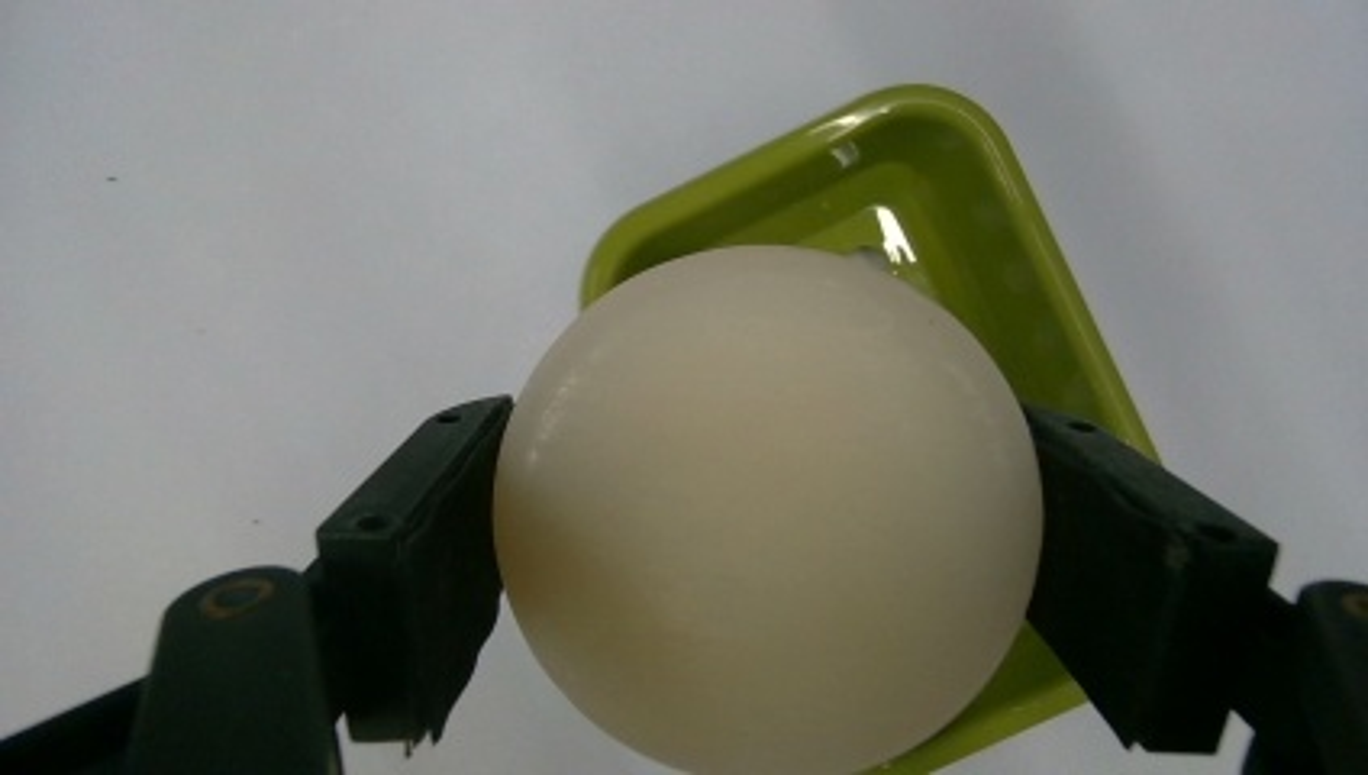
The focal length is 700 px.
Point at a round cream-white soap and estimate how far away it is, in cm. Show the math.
Position in the image: (766, 485)
Edges: (495, 510), (1040, 510)
Span in the image = 1040 - 495 = 545 px
Real span: about 6.1 cm
Depth = focal length * real span / span in the image = 700 * 6.1 / 545 = 7.8 cm
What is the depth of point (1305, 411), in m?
0.17
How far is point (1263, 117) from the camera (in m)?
0.17
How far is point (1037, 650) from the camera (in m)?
0.15
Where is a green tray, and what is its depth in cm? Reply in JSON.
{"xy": [892, 185], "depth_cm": 15.9}
